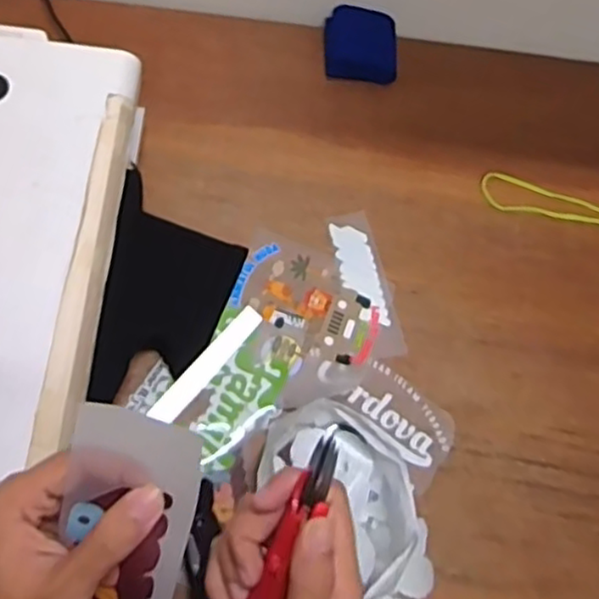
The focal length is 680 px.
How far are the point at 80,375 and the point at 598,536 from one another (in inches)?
24.30

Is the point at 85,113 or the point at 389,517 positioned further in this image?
the point at 389,517

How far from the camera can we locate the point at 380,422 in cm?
86.5

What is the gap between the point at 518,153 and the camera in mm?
1054

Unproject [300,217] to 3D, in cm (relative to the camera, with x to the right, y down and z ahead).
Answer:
(-0.2, -11.8, 93.4)

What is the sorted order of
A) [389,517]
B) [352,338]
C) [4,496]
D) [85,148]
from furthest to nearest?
[352,338] > [389,517] > [85,148] > [4,496]

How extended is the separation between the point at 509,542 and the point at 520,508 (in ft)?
0.13

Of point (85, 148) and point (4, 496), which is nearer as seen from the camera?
point (4, 496)

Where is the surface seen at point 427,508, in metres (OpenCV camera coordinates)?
(0.135, 0.223, 0.844)

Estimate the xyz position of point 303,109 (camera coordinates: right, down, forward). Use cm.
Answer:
(0.4, -29.0, 99.9)

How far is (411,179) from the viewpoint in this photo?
3.268 feet

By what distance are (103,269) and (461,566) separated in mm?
510

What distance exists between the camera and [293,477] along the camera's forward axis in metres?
0.37

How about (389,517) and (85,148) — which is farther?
(389,517)

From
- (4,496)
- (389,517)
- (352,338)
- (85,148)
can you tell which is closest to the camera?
(4,496)

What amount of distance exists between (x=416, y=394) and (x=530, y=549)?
199 mm

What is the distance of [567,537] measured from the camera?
2.885ft

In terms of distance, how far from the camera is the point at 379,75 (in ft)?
3.37

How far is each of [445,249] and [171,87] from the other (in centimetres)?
45.2

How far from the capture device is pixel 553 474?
902 mm

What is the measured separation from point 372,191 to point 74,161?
44.1 centimetres

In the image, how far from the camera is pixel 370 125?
3.326 feet

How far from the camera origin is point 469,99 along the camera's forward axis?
1060 mm
